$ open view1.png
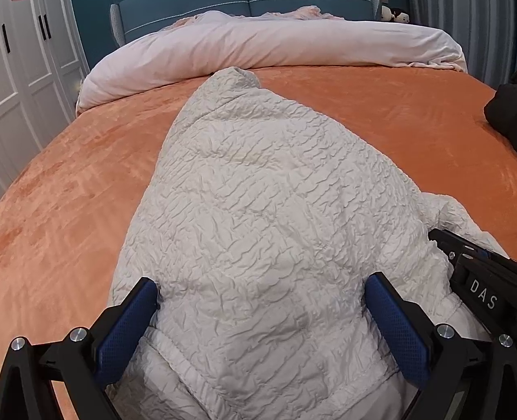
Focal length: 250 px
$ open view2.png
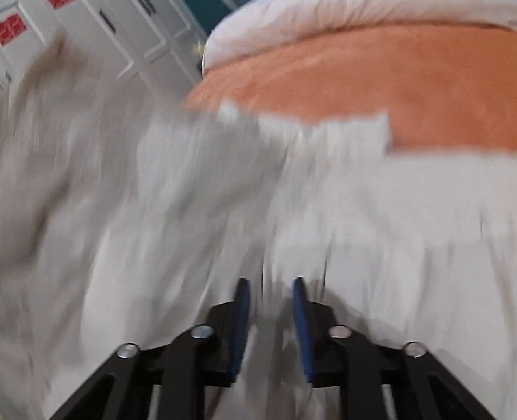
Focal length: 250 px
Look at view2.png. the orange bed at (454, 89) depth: 26.8 centimetres
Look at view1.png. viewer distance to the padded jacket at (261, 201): 12.3 centimetres
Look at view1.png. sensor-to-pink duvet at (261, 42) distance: 71.6 centimetres
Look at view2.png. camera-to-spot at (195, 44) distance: 175.8 centimetres
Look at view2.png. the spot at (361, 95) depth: 36.2 centimetres
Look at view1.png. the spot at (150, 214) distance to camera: 13.6 centimetres
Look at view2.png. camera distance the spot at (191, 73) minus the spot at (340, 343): 166.4 centimetres
